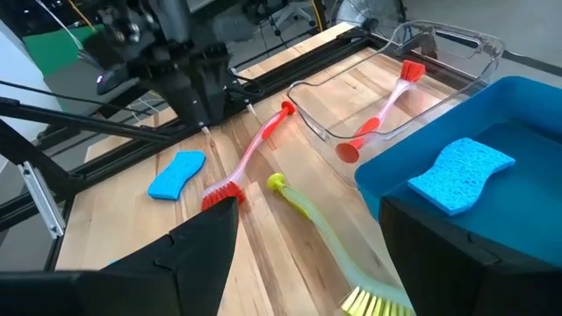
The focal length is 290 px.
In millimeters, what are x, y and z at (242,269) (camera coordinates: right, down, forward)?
(-56, 141, 360)

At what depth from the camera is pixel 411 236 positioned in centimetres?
8.4

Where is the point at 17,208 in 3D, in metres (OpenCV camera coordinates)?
(-0.566, 0.107, 0.592)

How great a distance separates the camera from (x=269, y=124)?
530mm

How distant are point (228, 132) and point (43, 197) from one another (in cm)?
36.4

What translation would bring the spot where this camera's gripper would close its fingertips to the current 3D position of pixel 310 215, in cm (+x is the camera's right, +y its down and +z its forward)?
(2.0, 5.6, 26.0)

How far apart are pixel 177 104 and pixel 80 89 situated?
2.399ft

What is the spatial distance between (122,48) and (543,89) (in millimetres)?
461

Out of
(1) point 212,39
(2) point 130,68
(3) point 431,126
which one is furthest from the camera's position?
(3) point 431,126

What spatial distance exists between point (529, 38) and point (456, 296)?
2.424 m

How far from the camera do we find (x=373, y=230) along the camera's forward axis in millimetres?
345

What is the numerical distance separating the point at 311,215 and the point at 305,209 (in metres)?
0.012

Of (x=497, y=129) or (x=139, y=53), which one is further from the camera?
(x=497, y=129)

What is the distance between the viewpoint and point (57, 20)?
8.969ft

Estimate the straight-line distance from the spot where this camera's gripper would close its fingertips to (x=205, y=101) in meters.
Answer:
0.241

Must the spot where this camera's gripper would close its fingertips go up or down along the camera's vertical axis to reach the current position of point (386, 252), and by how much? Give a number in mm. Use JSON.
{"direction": "down", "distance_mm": 89}

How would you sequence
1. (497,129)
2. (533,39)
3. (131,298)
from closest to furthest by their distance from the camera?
(131,298), (497,129), (533,39)

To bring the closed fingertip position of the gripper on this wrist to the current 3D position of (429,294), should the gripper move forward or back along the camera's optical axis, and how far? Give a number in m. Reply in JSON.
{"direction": "back", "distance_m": 0.033}

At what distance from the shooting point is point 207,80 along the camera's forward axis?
12.03 inches

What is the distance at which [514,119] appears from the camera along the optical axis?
381 mm

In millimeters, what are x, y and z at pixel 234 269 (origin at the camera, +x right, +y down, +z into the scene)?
(-68, 143, 364)

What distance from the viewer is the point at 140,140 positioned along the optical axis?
1.938 ft

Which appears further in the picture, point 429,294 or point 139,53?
point 139,53

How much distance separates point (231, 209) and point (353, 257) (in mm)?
272

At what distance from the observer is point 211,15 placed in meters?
0.904

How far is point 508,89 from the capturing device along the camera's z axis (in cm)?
36.5

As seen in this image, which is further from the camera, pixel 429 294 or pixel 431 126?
pixel 431 126
